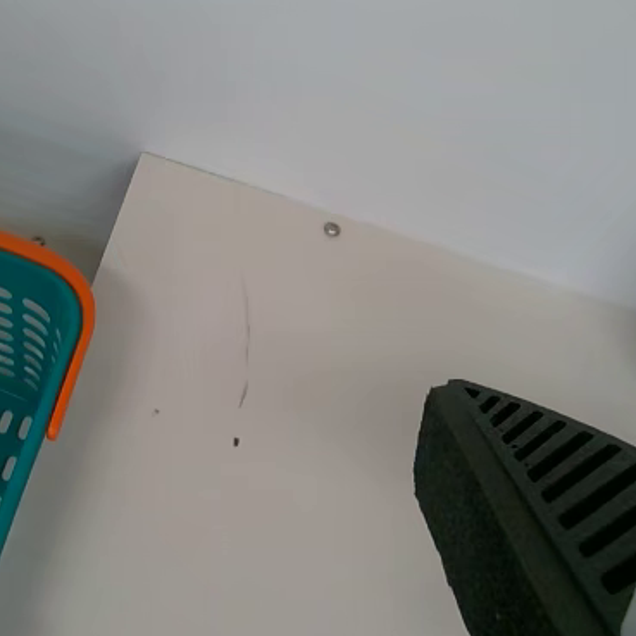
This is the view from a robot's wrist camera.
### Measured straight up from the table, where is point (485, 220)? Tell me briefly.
It's 4.4 centimetres up.

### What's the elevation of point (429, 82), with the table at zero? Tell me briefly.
Its height is 14.3 centimetres.

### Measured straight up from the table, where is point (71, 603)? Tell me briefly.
Its height is 0.0 centimetres.

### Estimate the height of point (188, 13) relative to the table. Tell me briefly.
Its height is 13.3 centimetres.

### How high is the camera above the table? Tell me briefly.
It's 43.1 centimetres up.

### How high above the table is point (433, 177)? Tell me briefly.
It's 6.8 centimetres up.

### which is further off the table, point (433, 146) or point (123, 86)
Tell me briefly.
It's point (433, 146).

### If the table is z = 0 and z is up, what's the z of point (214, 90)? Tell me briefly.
It's 7.9 centimetres up.

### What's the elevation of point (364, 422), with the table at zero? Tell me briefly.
It's 0.0 centimetres up.

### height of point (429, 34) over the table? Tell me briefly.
It's 17.4 centimetres up.

